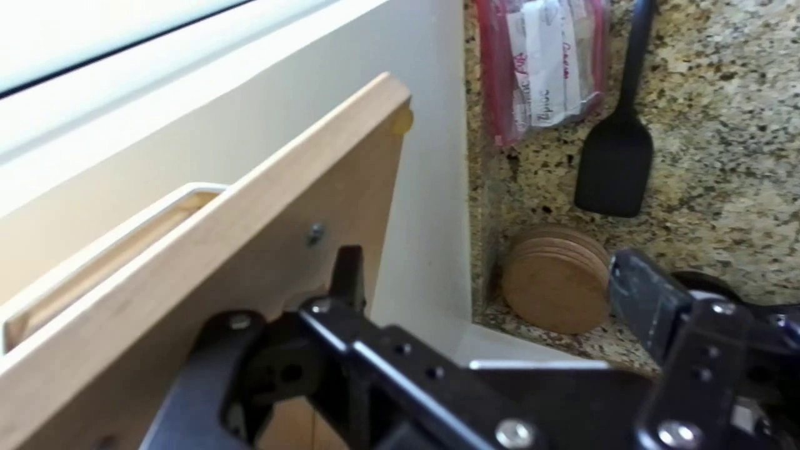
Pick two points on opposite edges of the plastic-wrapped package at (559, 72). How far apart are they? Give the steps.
Real span ≈ 15.9 cm
Edges: (482, 72), (605, 72)
Apparent span = 605 − 482 = 123 px
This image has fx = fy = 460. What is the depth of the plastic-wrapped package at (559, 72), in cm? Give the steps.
Depth = focal length × real span / apparent span = 460 × 15.9 / 123 = 59.5 cm
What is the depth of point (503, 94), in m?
0.606
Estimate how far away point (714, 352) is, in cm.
9.2
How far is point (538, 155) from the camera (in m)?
0.734
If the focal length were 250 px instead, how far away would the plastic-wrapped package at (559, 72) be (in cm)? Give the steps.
Depth = focal length × real span / apparent span = 250 × 15.9 / 123 = 32.3 cm
